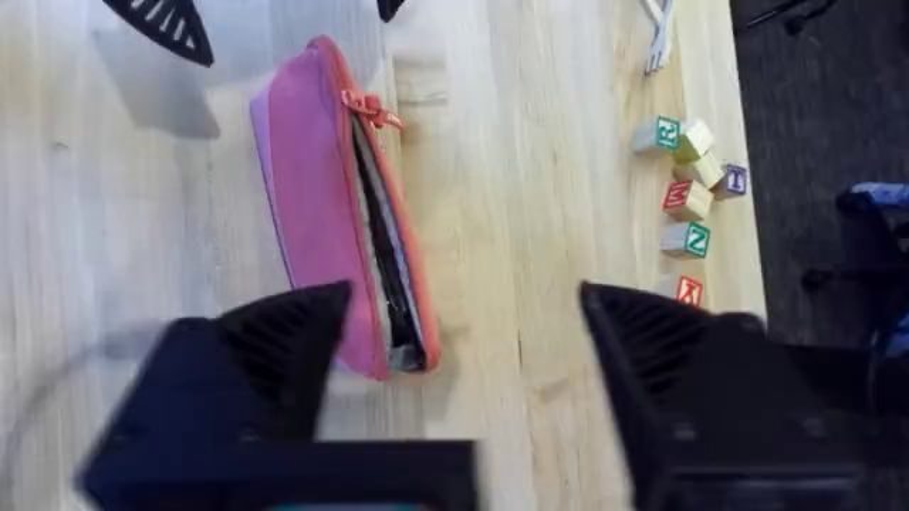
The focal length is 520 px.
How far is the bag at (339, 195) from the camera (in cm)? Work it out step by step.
Physical span ≈ 22.2 cm
Edges: (311, 41), (374, 378)
Span in the image = √((374 - 311)² + (378 - 41)²) = 343 px
Distance from the camera = focal length × physical span / span in the image = 520 × 22.2 / 343 = 33.7 cm
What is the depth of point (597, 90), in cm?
50.5
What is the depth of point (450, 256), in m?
0.43
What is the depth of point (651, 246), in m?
0.52
